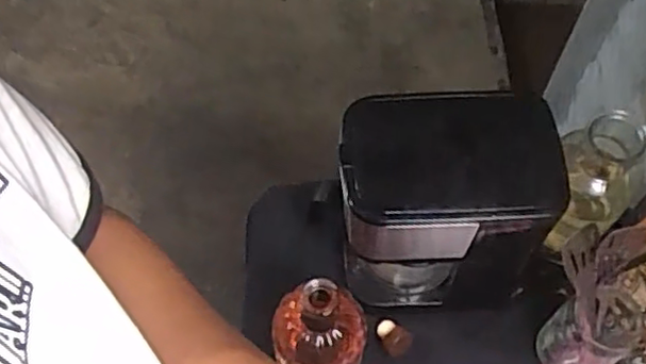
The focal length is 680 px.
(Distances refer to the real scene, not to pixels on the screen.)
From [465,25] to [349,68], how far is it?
381 millimetres

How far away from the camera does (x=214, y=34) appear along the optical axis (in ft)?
6.45

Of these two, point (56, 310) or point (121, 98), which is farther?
point (121, 98)

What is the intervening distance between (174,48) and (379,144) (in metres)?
1.42

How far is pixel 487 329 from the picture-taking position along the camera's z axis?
804mm

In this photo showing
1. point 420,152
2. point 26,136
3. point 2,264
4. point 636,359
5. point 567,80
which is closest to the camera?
point 2,264

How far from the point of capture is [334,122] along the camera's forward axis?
5.844 feet

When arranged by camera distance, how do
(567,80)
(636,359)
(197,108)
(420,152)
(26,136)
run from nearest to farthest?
(26,136), (420,152), (636,359), (567,80), (197,108)

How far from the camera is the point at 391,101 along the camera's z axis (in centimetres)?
64.8

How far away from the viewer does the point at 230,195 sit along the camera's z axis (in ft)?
5.43

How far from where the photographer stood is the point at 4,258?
0.920 feet

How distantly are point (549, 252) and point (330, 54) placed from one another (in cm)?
118.2

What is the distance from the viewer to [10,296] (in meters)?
0.28

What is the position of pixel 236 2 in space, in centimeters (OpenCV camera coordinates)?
(-25.6, -53.2, 201.9)

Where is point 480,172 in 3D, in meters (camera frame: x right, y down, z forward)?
(0.139, -0.008, 0.600)

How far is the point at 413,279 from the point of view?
76.8 cm

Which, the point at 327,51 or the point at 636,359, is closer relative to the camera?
the point at 636,359

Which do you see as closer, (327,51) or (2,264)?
(2,264)

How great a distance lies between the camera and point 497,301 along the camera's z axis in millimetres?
823

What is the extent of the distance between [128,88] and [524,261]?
1.32m

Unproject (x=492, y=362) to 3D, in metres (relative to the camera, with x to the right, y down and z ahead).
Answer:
(0.195, 0.208, 0.782)

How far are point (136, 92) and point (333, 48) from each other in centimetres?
55.1

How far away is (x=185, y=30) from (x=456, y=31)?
30.40 inches
